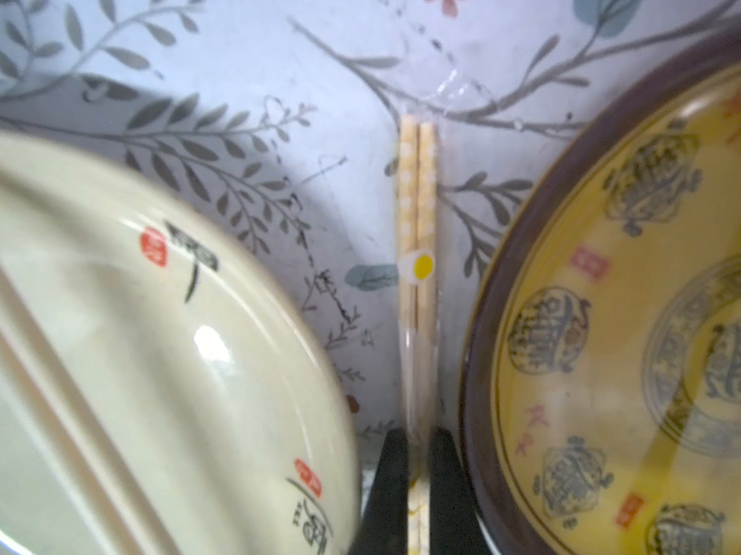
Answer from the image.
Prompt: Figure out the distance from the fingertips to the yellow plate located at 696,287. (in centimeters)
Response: Looks like 8.2 centimeters.

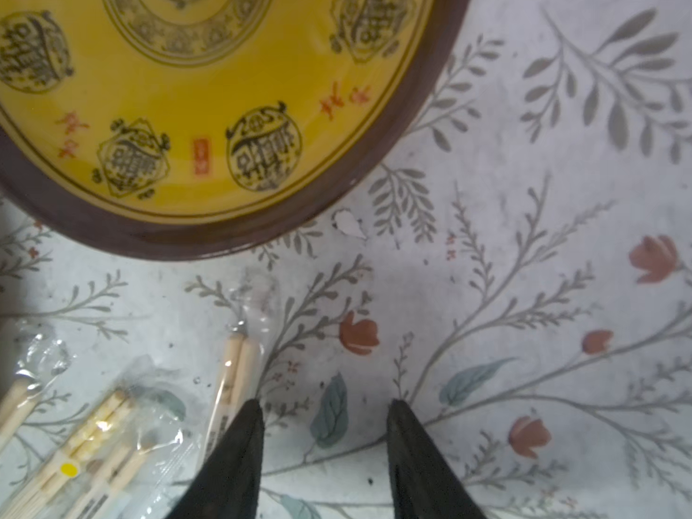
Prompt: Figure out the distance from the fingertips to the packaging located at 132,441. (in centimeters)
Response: Looks like 7.3 centimeters.

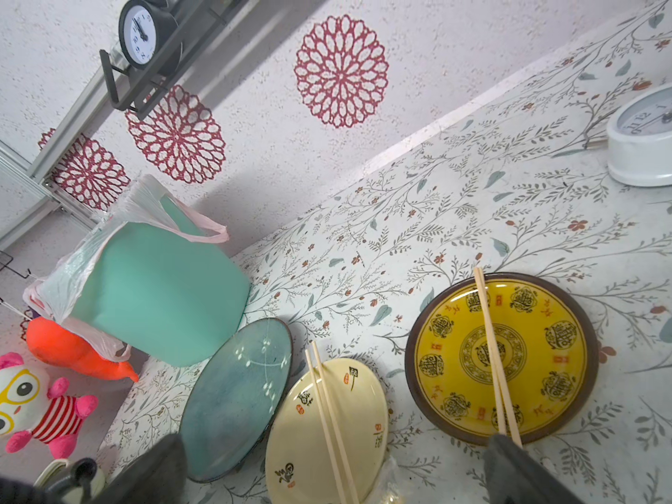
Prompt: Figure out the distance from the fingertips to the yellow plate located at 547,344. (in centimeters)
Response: Looks like 23.6 centimeters.

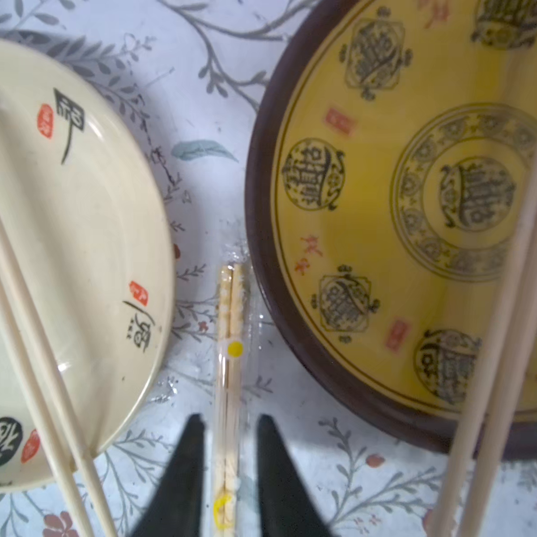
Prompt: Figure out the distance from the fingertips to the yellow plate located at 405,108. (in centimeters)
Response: Looks like 11.5 centimeters.

